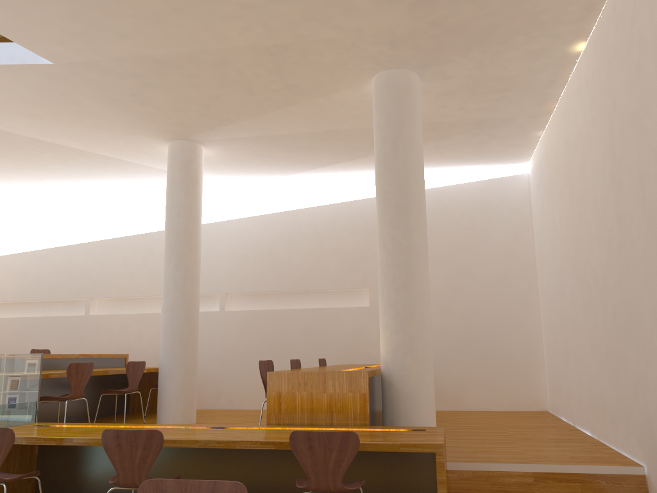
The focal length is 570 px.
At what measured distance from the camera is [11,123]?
6.54m

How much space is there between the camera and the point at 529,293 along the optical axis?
7454mm

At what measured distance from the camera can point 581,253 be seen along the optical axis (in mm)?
5021

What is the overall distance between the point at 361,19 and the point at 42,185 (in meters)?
6.28

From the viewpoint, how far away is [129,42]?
15.3ft

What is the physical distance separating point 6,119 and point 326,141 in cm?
364

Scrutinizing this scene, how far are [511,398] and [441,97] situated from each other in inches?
158

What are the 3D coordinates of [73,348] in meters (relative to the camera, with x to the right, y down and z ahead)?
(-3.88, 1.55, 8.65)

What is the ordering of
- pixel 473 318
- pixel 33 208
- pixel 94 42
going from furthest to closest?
pixel 33 208, pixel 473 318, pixel 94 42

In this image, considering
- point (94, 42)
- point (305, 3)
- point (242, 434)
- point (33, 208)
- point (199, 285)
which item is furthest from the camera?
point (33, 208)

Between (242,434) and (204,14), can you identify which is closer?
(242,434)

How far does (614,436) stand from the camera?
169 inches

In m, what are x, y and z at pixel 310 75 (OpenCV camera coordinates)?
(-0.16, -1.54, 5.12)

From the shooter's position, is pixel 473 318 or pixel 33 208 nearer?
pixel 473 318

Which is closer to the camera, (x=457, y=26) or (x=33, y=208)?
(x=457, y=26)

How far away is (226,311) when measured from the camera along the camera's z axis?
8261 mm

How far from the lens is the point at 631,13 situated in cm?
346

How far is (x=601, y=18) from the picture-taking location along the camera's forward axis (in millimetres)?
4072

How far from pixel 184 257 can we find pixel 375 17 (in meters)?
3.55

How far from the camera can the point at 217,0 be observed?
159 inches

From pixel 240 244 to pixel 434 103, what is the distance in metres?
3.86

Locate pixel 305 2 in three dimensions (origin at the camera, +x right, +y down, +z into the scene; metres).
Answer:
(-0.16, -1.73, 4.03)

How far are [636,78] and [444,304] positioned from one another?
460 centimetres
